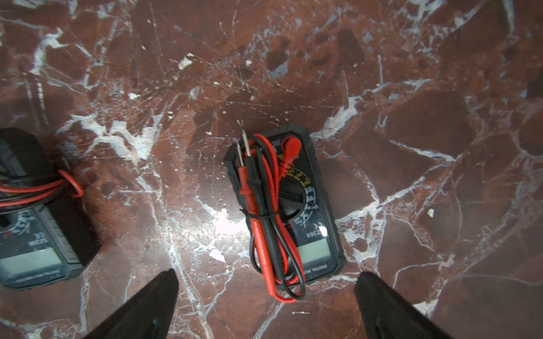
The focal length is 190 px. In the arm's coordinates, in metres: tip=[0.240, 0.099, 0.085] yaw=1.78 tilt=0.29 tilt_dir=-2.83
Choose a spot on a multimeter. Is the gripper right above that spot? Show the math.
Multimeter: pixel (293, 193)
Where the gripper would land: (268, 240)
Gap right in the image ≈ 0.019 m
Gap up in the image ≈ 0.026 m
Image right, in the arm's axes = (cos(yaw), sin(yaw)) = (cos(1.78), sin(1.78)) = (-0.208, 0.978)
Image up, in the arm's axes = (-sin(yaw), cos(yaw)) = (-0.978, -0.208)
Move = gap right × image right + gap up × image up = 0.019 × (-0.208, 0.978) + 0.026 × (-0.978, -0.208) = (-0.029, 0.013) m
New position = tip + move = (0.240, 0.099) + (-0.029, 0.013) = (0.211, 0.112) m
Length of the move = √((-0.029)² + 0.013²) = 0.032 m
Lined up (within 0.02 m)? 0.032 ≥ 0.02, so no
